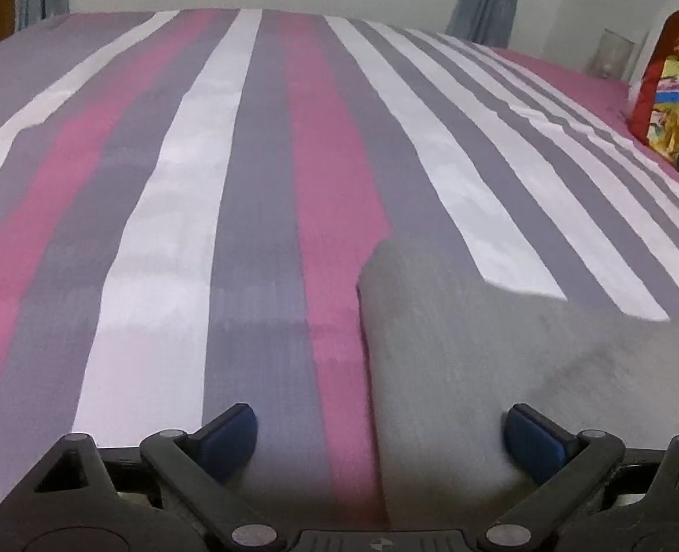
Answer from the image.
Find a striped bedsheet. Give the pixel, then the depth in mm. (243, 166), 277 mm
